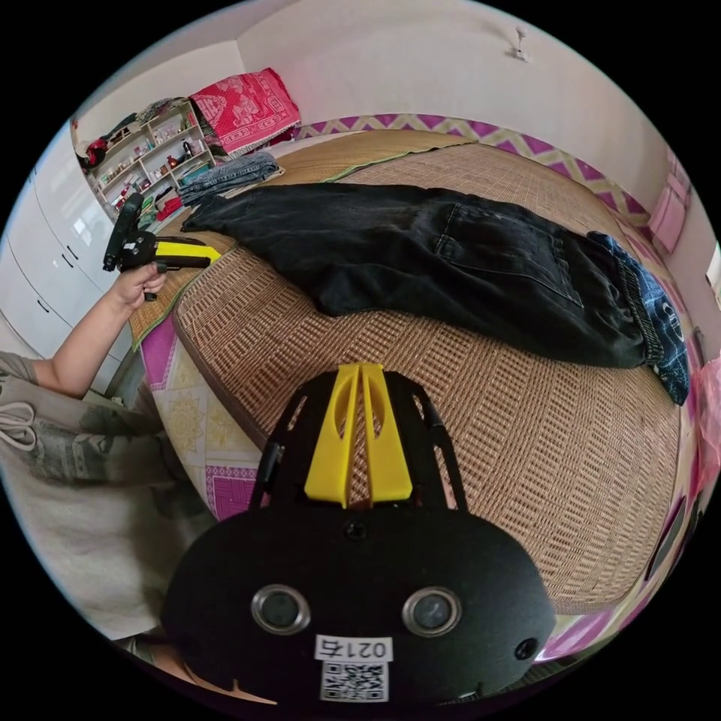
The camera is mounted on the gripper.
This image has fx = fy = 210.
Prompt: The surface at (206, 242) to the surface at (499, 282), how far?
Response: approximately 78.9 centimeters

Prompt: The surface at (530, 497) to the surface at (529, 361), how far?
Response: approximately 17.9 centimeters

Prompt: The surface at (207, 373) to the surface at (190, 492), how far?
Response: approximately 19.3 centimeters

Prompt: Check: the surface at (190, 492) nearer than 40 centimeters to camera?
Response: yep

